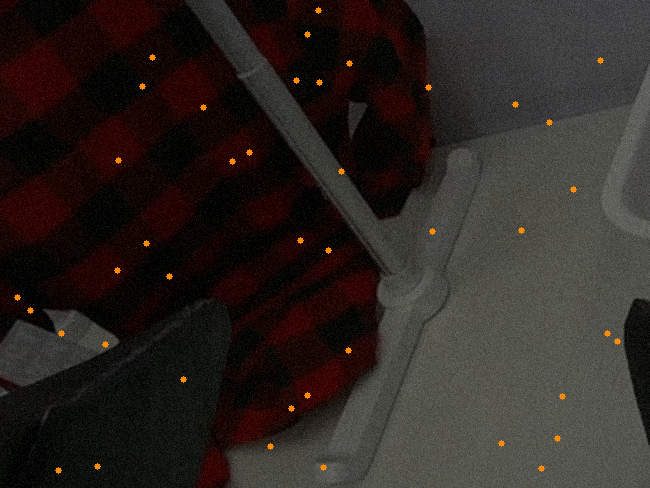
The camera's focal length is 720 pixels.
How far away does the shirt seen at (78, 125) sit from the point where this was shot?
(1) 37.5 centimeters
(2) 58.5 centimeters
(2)
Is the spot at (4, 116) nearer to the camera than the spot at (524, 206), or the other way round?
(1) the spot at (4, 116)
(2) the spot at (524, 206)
(1)
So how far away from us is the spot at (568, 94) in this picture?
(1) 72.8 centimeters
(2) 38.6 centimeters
(1)
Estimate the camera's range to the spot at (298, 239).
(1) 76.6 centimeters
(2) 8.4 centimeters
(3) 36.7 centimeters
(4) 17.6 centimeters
(1)
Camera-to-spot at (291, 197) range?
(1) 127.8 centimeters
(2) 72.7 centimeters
(2)
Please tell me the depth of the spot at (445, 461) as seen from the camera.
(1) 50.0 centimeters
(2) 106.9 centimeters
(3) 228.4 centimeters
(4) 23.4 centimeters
(1)
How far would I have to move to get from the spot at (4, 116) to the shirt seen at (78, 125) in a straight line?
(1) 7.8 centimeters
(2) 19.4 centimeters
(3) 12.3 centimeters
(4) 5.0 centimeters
(4)
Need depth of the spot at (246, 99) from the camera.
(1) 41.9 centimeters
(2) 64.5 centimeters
(2)
